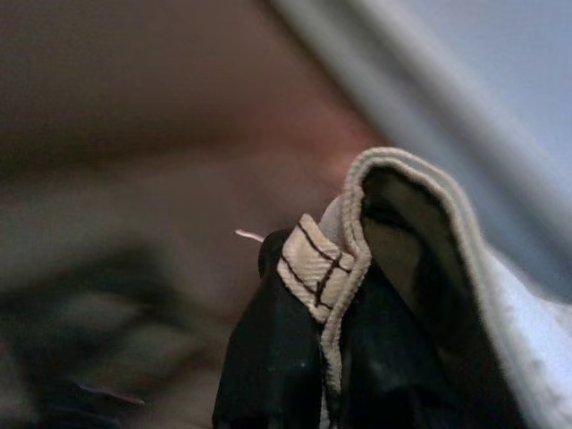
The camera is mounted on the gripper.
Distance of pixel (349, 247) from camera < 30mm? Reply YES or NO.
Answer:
NO.
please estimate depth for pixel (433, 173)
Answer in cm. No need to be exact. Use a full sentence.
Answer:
Along the camera's viewing axis, pixel (433, 173) is 7cm out.
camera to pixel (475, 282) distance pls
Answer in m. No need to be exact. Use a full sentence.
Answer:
The distance from the camera to pixel (475, 282) is 0.06m.
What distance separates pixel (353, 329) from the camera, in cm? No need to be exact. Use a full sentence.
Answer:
The camera is separated from pixel (353, 329) by 6cm.
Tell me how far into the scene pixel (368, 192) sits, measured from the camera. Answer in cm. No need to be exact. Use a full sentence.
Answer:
Pixel (368, 192) appears at a camera distance of 7cm.
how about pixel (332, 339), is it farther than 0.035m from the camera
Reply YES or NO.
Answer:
YES.
